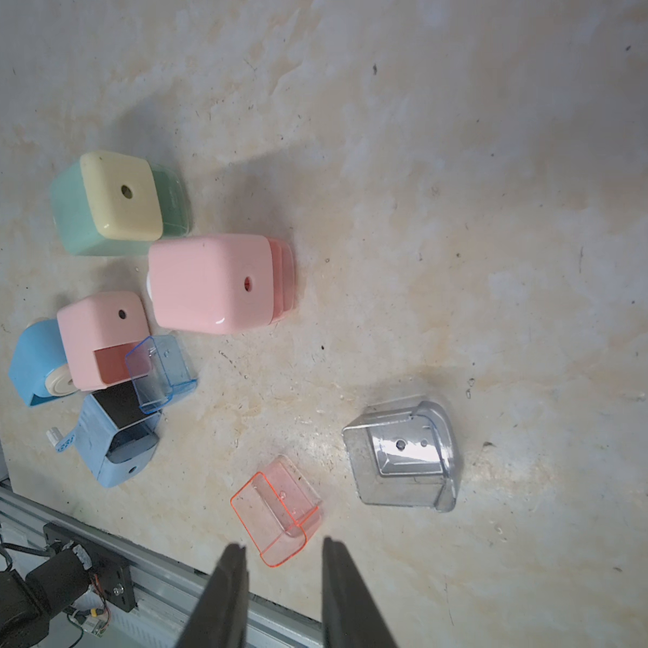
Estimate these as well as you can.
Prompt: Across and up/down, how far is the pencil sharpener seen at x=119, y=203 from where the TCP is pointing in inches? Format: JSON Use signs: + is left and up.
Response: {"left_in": 4.5, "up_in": 2.3}

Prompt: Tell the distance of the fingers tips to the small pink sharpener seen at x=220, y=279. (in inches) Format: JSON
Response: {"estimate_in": 5.5}

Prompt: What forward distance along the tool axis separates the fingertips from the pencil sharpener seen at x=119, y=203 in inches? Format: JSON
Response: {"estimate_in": 7.6}

